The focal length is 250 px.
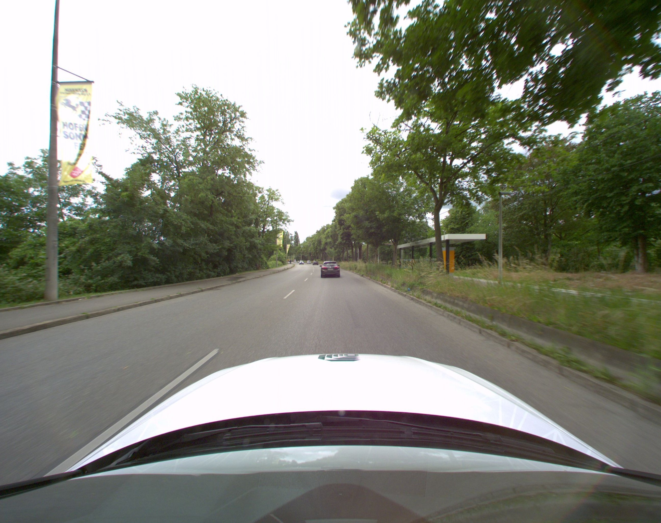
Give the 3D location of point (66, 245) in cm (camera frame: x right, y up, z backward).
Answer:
(-1409, 76, -1299)

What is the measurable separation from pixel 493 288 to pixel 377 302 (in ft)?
12.1

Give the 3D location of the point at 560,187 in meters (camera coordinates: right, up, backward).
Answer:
(17.34, 5.49, -19.07)

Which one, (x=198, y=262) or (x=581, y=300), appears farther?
(x=198, y=262)

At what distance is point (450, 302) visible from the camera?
7.20 metres

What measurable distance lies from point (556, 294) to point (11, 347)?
1080 cm

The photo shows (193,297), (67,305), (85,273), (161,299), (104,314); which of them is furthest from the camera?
(85,273)

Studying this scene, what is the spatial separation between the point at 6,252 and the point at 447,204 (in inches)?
969

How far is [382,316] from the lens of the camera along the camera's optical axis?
668 centimetres

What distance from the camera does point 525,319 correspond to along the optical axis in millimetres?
4454

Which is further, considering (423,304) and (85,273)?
(85,273)

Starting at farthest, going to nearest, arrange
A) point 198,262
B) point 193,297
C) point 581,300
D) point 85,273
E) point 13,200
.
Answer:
1. point 198,262
2. point 13,200
3. point 85,273
4. point 193,297
5. point 581,300

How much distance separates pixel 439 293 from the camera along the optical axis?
26.7 ft

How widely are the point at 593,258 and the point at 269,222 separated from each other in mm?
36316

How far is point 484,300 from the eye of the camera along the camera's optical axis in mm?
6179

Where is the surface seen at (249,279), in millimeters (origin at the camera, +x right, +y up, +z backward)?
(-7374, -1636, -21357)

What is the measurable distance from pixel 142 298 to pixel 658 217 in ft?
92.6

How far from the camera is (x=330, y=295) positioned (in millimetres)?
10630

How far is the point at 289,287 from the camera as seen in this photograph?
46.7 feet

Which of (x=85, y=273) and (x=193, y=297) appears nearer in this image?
(x=193, y=297)

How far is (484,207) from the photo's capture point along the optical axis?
3662 centimetres

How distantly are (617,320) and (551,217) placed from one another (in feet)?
84.2

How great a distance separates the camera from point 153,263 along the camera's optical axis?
1245 centimetres
